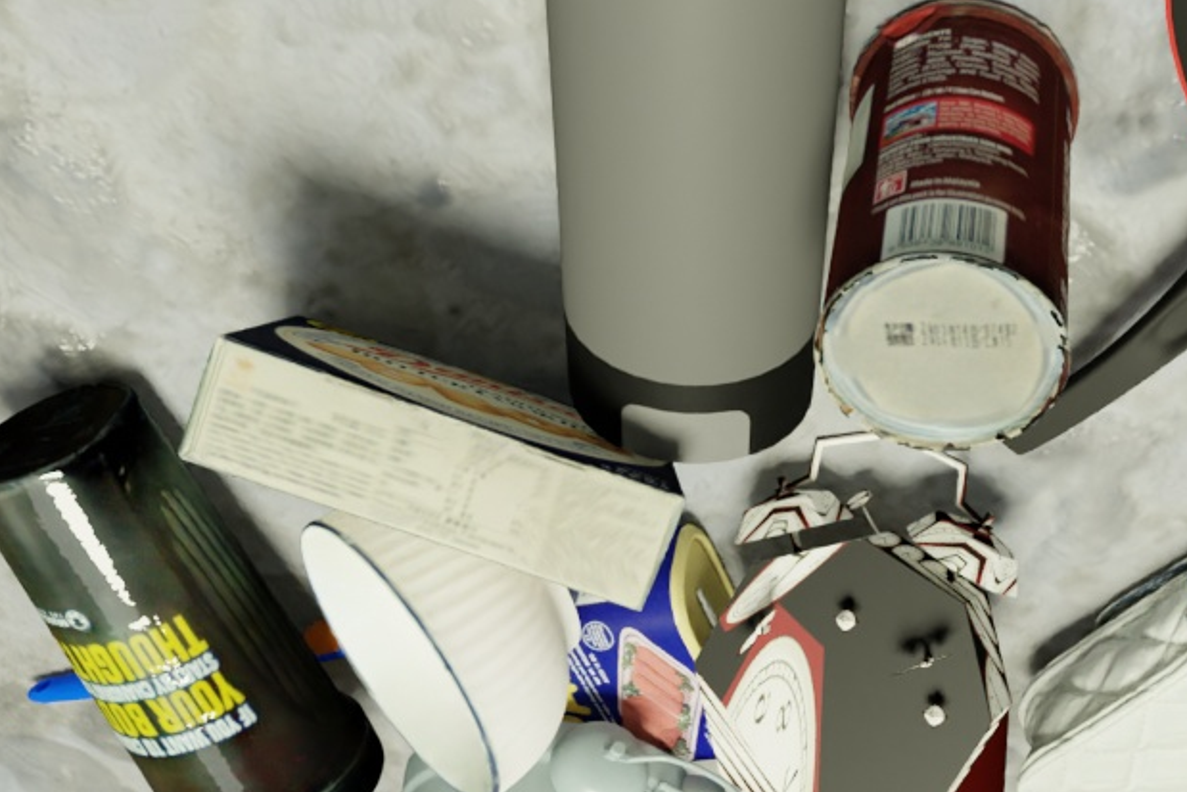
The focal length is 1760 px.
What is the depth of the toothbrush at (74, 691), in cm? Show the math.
Edge pixels: (26, 691), (336, 639)
True size across the view ≈ 14.3 cm
Size in the image = √((336 - 26)² + (691 - 639)²) = 314 px
Distance = focal length · true size / size in the image = 1760 · 14.3 / 314 = 80.2 cm
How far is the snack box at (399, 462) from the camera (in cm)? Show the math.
Edge pixels: (201, 376), (674, 533)
True size across the view ≈ 16.7 cm
Size in the image = √((674 - 201)² + (533 - 376)²) = 498 px
Distance = focal length · true size / size in the image = 1760 · 16.7 / 498 = 59.0 cm
